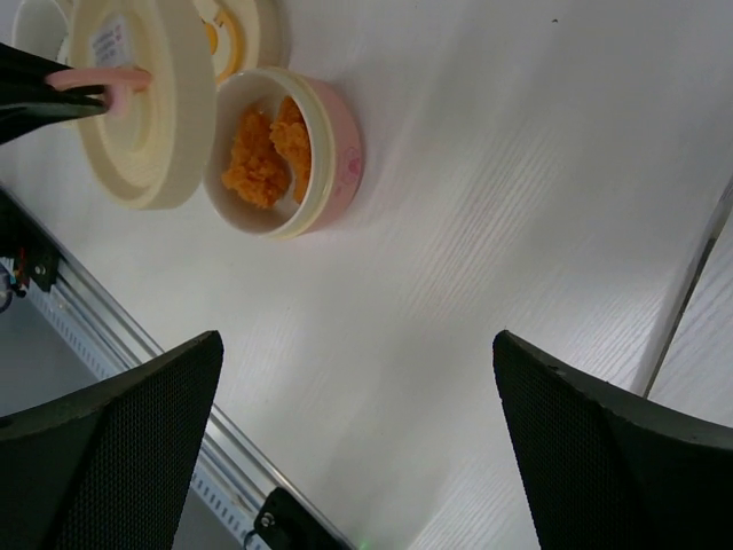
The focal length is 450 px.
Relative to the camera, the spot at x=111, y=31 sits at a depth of 21.3 centimeters.
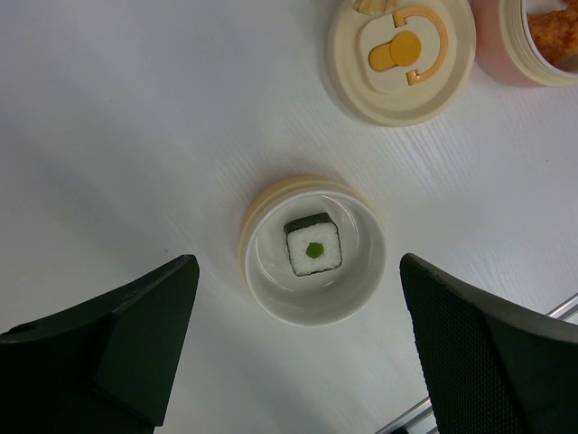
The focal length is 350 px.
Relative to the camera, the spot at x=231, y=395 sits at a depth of 34.5 centimeters.
